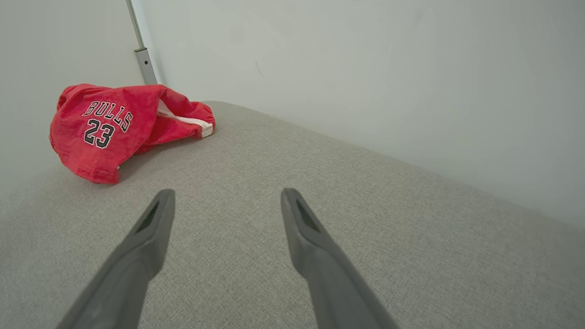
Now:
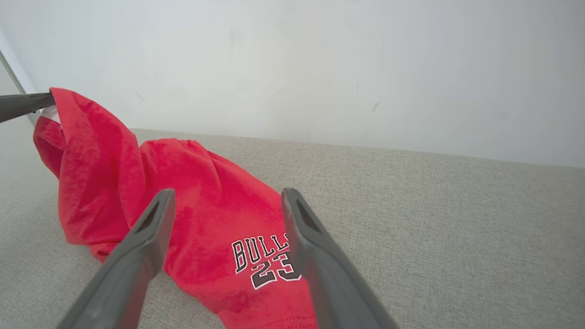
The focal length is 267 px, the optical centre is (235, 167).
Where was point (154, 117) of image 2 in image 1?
[268, 97]
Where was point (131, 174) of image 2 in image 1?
hidden
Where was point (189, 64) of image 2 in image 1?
[337, 44]
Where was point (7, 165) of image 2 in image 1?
hidden
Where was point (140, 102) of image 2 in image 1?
[257, 77]
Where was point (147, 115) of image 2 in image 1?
[260, 92]
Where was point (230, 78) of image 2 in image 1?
[389, 74]
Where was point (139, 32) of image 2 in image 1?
out of view
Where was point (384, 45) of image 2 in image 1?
out of view
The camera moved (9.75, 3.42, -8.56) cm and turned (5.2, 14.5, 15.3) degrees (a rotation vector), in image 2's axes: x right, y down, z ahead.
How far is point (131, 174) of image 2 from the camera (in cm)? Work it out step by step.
Same point in image 1: hidden, so can't triangulate
Depth ≈ 24.4 cm
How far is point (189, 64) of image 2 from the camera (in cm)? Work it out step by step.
Same point in image 1: (337, 44)
Lens distortion: small
With the camera's turn undone = (337, 44) rotated by (-5.2, -14.5, -15.3) degrees = (234, 65)
Parallax in x = 234 − 189 = 45 px
Pixels from centre = 234 − 235 = -1 px
Depth = (focal length × move right − pixels from centre × move ahead) ÷ parallax = (267 × 9.75 − (-1) × (-8.56)) ÷ 45 = (2603.25 − 8.56) ÷ 45 = 2594.69 ÷ 45 = 57.7 cm
